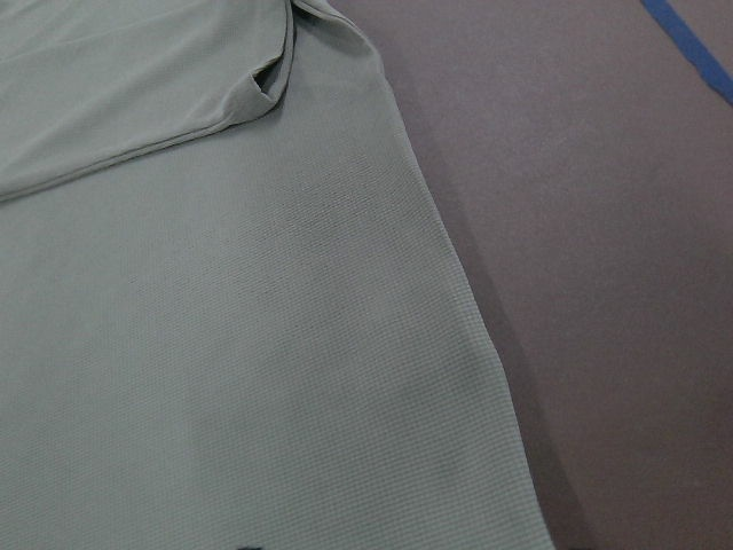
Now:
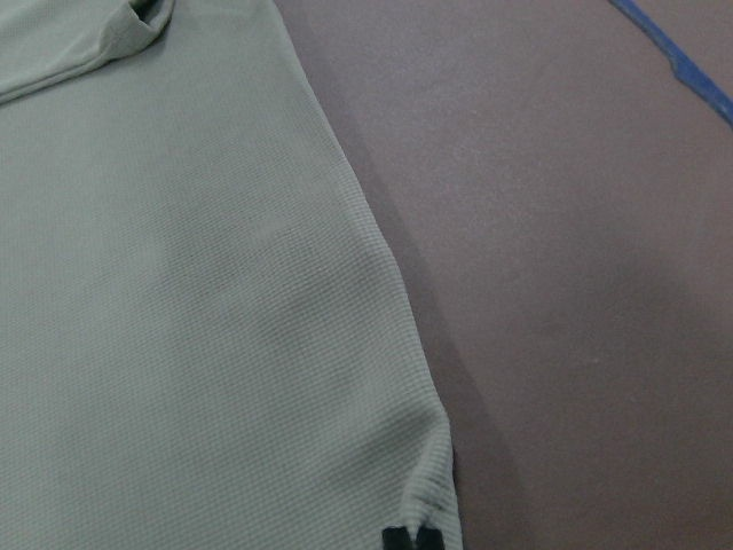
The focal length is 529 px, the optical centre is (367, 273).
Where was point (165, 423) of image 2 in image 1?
[283, 491]
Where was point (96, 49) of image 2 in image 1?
[220, 115]
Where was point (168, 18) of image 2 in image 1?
[285, 87]
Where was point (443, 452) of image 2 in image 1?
out of view
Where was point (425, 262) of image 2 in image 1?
[529, 367]
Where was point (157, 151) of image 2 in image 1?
[275, 222]
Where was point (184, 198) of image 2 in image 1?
[301, 273]
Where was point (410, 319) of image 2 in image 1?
[514, 424]
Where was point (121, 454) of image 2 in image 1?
[244, 514]
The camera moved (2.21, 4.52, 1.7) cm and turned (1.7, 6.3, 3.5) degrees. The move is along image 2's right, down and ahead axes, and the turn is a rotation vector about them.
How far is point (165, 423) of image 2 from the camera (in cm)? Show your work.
In image 1: (283, 491)
Lens distortion: small
Without the rotation = (283, 491) rotated by (-1.7, -6.3, -3.5) degrees = (235, 522)
Parallax in y = 522 - 423 = 99 px
Pixels from centre = 522 - 273 = 249 px
Depth = (focal length * move down - pixels from centre * move ahead) / parallax = (529 * 4.52 - 249 * 1.7) / 99 = (2391.08 - 423.3) / 99 = 1967.78 / 99 = 19.9 cm
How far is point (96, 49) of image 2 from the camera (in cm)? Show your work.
In image 1: (220, 115)
Lens distortion: small
Without the rotation = (220, 115) rotated by (-1.7, -6.3, -3.5) degrees = (147, 138)
Parallax in y = 138 - 49 = 89 px
Pixels from centre = 138 - 273 = -135 px
Depth = (focal length * move down - pixels from centre * move ahead) / parallax = (529 * 4.52 - (-135) * 1.7) / 89 = (2391.08 - (-229.5)) / 89 = 2620.58 / 89 = 29.4 cm
